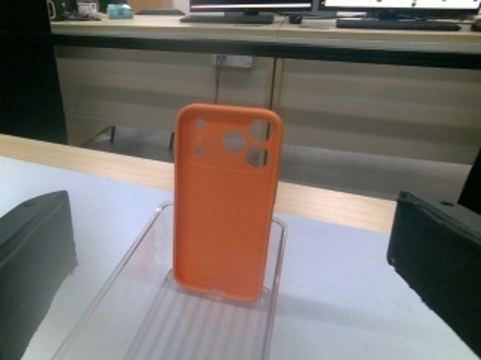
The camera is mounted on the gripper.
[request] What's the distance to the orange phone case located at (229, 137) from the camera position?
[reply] Somewhere near 23.1 cm.
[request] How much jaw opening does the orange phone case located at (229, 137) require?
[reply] Maybe 7.5 cm.
